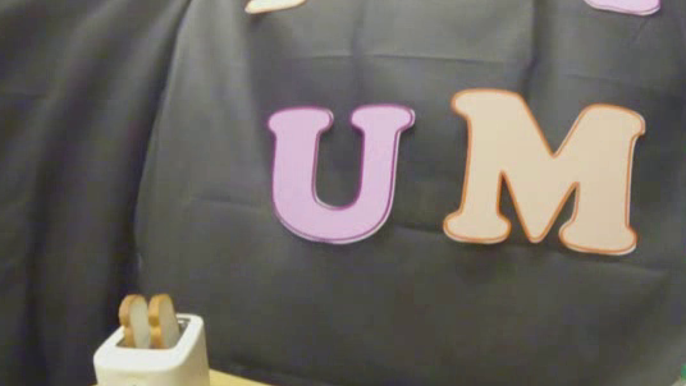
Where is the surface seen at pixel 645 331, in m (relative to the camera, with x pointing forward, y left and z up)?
(0.580, -0.553, -0.262)

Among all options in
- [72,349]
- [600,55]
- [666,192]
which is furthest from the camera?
[72,349]

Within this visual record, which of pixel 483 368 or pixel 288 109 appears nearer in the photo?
pixel 483 368

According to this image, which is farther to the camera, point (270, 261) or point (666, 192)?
point (270, 261)

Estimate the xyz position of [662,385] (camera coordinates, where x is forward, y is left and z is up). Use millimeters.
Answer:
(540, -604, -383)

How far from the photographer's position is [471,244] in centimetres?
73.2

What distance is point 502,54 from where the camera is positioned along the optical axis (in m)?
0.78

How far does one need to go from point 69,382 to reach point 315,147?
92.3 centimetres

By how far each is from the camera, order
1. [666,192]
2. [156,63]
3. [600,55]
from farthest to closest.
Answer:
1. [156,63]
2. [600,55]
3. [666,192]

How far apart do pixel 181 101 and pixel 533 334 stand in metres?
1.02

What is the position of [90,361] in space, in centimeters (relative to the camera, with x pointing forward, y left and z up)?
(86.5, 68.0, -43.8)

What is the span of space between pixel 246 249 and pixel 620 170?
77.5 centimetres

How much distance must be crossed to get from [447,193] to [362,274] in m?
0.24

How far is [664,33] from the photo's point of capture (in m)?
0.66

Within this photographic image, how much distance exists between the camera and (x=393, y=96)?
843 millimetres

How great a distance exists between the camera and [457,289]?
725 millimetres

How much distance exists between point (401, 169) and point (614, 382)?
2.068ft

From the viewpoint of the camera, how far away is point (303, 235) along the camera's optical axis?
33.49 inches

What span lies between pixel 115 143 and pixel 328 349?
2.539 ft

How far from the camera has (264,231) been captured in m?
0.88

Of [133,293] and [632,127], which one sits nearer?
[632,127]

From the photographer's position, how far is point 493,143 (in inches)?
29.59

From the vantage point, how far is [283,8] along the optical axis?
1.00m
